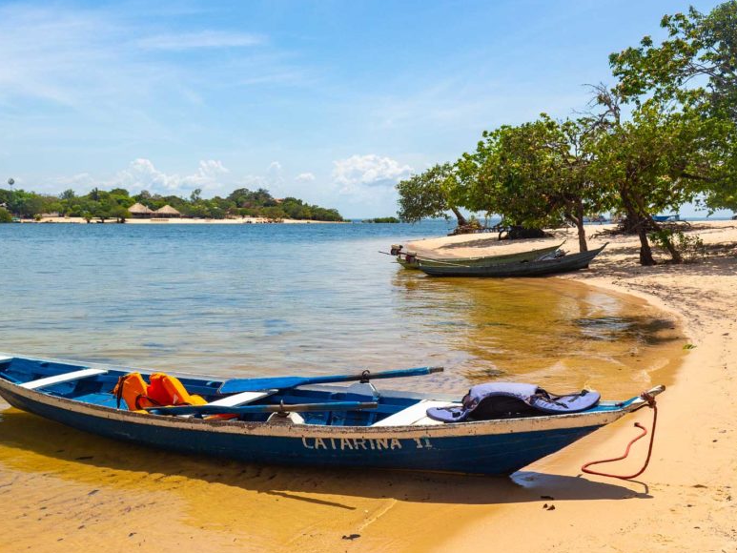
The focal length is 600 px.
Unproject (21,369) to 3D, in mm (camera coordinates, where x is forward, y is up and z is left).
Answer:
(9825, -1552, 5791)

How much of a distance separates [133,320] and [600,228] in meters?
42.1

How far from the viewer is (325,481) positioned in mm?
6635

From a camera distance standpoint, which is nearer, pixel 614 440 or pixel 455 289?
pixel 614 440

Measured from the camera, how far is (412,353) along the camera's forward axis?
43.9ft

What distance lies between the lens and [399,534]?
5.45 meters

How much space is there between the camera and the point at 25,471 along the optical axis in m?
7.20

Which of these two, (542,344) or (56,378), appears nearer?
(56,378)

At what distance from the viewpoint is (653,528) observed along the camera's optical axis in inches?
199

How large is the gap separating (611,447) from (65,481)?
21.1ft

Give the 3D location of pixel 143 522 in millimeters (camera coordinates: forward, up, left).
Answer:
(5902, -2460, 2253)

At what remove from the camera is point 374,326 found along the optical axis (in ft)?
55.2

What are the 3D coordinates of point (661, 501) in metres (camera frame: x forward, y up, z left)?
(5.57, -2.07, -2.68)

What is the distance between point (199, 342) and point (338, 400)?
7.94 meters

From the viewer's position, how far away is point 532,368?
38.2 ft

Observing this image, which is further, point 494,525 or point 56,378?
point 56,378

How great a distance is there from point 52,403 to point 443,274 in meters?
24.3

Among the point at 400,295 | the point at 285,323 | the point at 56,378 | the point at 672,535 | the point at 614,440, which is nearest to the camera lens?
the point at 672,535

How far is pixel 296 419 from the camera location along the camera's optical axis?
23.7 feet

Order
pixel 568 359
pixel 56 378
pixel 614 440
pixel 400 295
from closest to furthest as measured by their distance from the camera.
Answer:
pixel 614 440
pixel 56 378
pixel 568 359
pixel 400 295

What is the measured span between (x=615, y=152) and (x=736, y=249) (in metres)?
8.17

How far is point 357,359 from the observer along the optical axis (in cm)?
1274

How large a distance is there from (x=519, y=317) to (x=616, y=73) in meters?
16.4
